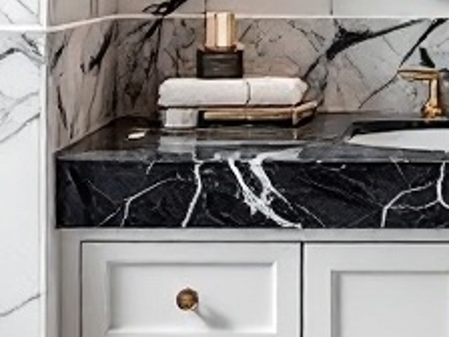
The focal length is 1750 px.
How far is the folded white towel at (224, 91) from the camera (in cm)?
308.4
